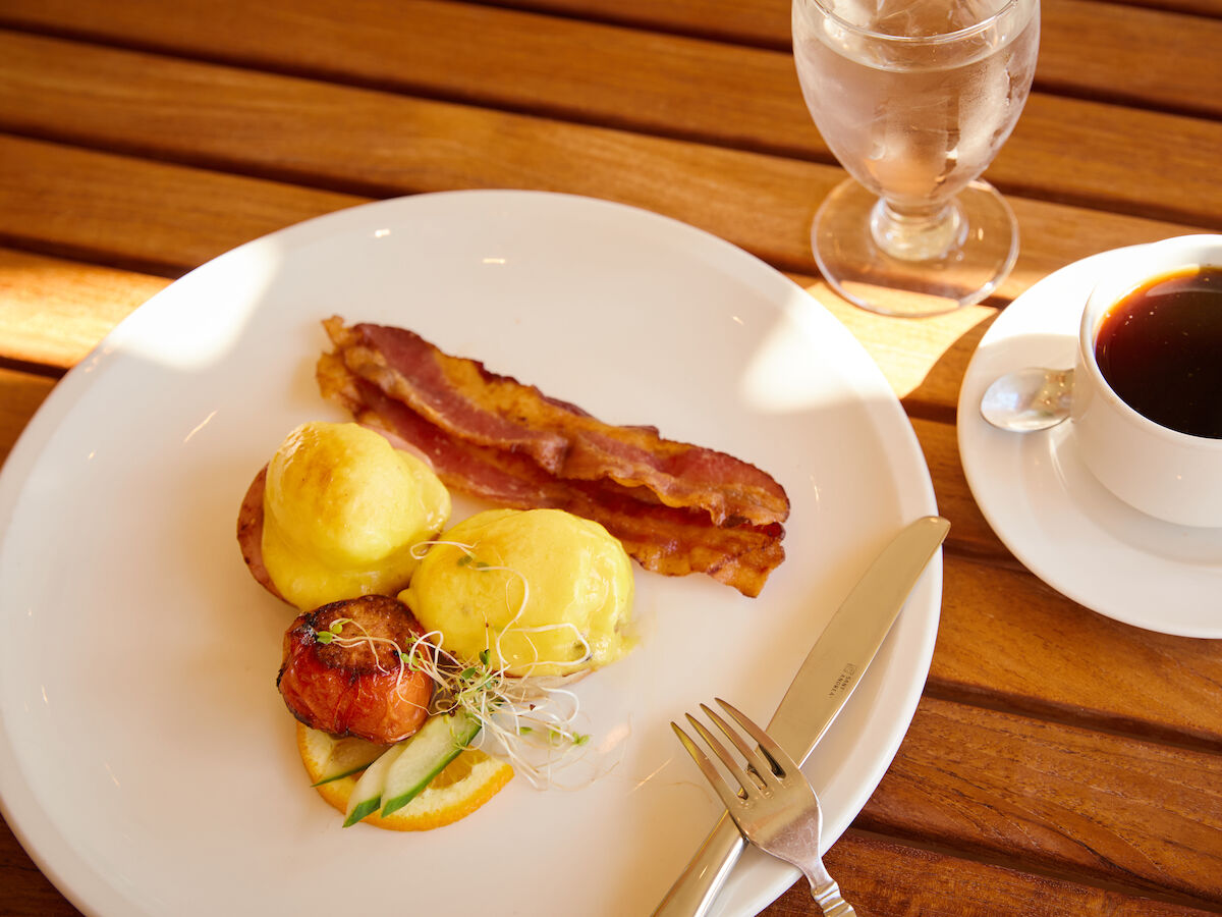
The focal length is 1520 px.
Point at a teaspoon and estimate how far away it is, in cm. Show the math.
Position in the image: (1028, 398)
Endpoints: (980, 412), (1071, 387)
Size in pixels = √((1071 - 980)² + (412 - 387)²) = 94 px
Physical size ≈ 3.1 cm
Depth = focal length · physical size / size in pixels = 1520 · 3.1 / 94 = 50.1 cm
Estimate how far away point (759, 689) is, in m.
0.473
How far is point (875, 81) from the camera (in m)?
0.477
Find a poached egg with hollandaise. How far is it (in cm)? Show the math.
Position in the image: (525, 592)
Endpoints: (410, 580), (630, 604)
Size in pixels = √((630 - 410)² + (604 - 580)²) = 221 px
Physical size ≈ 6.8 cm
Depth = focal length · physical size / size in pixels = 1520 · 6.8 / 221 = 46.8 cm
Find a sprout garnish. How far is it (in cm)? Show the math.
Position in the image: (489, 689)
Endpoints: (337, 619), (579, 752)
Size in pixels = √((579 - 337)² + (752 - 619)²) = 276 px
Physical size ≈ 8.4 cm
Depth = focal length · physical size / size in pixels = 1520 · 8.4 / 276 = 46.3 cm
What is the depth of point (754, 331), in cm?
53.9
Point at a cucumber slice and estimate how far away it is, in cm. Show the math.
Position in the image: (427, 757)
Endpoints: (383, 814), (466, 714)
Size in pixels = √((466 - 383)² + (814 - 714)²) = 130 px
Physical size ≈ 3.9 cm
Depth = focal length · physical size / size in pixels = 1520 · 3.9 / 130 = 45.6 cm
